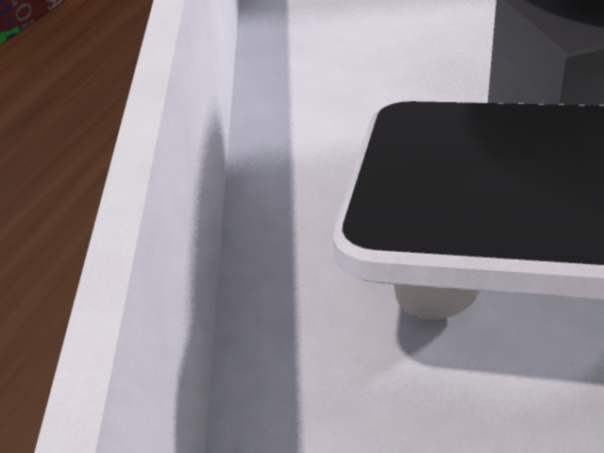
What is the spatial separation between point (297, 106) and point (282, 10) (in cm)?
8.2

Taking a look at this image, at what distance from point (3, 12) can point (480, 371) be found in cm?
27.8

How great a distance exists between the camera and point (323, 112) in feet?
0.973

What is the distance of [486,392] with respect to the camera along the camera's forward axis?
196 mm

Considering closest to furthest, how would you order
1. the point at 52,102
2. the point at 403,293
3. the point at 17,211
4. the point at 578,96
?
the point at 403,293 → the point at 578,96 → the point at 17,211 → the point at 52,102

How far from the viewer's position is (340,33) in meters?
0.343

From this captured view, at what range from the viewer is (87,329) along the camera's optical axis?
0.404 feet

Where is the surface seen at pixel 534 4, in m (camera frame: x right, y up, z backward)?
(0.074, 0.071, -0.255)

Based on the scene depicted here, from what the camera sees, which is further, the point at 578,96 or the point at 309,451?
the point at 578,96

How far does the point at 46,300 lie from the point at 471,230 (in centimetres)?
13.4

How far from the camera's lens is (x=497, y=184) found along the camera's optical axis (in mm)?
178

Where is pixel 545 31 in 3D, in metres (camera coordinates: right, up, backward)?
(0.073, 0.059, -0.241)

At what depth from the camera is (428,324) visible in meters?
0.214

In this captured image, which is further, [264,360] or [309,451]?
[264,360]

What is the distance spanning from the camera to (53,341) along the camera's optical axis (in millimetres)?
224

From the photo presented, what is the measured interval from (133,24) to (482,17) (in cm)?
15.9

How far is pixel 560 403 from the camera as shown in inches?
7.53

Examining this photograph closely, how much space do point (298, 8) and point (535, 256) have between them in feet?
0.782

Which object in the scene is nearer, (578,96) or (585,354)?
(585,354)

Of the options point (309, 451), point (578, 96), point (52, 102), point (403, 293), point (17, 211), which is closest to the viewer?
point (309, 451)

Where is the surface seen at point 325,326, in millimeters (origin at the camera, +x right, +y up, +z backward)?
(6, -27, -216)

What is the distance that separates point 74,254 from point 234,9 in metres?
0.148

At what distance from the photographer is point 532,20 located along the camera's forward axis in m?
0.247
